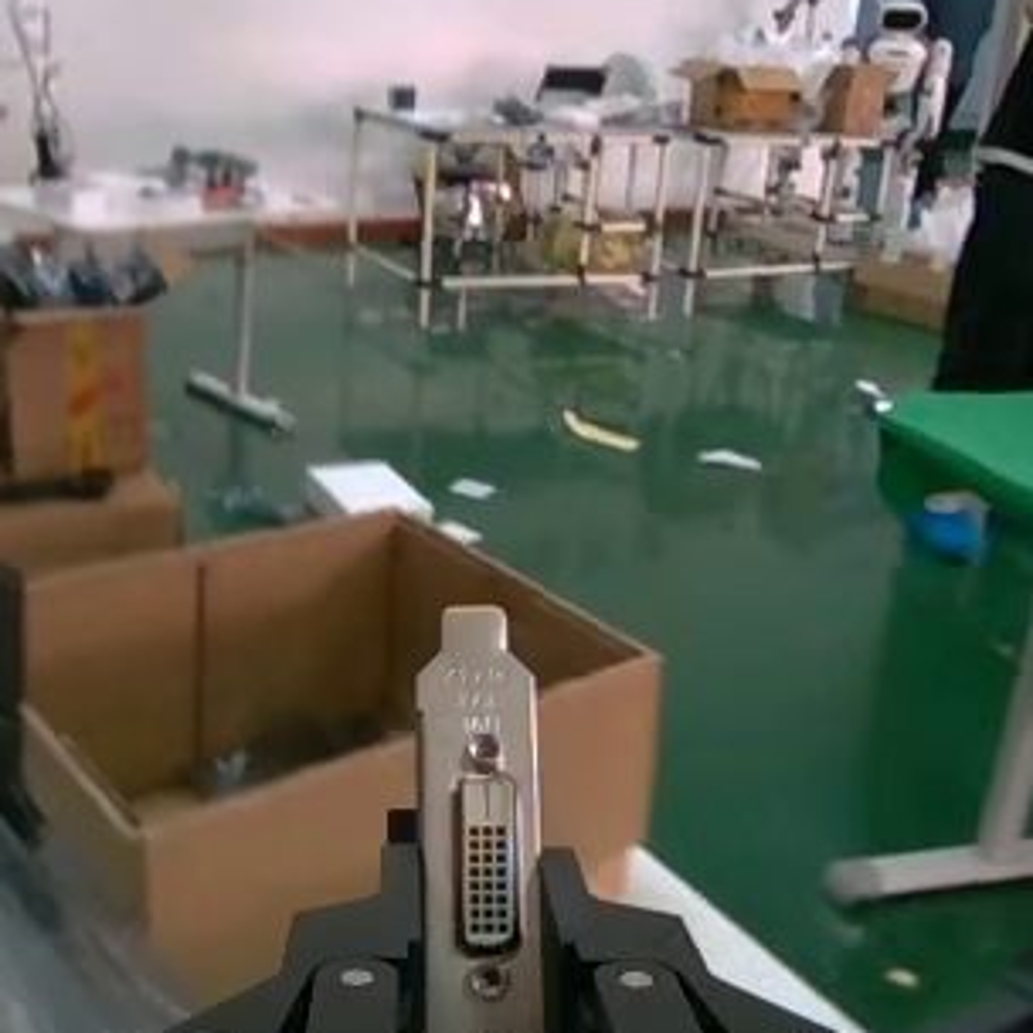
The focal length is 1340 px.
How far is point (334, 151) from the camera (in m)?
5.883
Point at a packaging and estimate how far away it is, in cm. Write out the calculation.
Location: (732, 96)
Edges: (691, 93), (803, 93)
Size in the image = 803 − 691 = 112 px
Actual size ≈ 41.8 cm
Distance = focal length × actual size ÷ size in the image = 1340 × 41.8 ÷ 112 = 500.1 cm
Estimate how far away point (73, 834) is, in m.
0.606
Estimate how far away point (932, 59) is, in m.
5.537
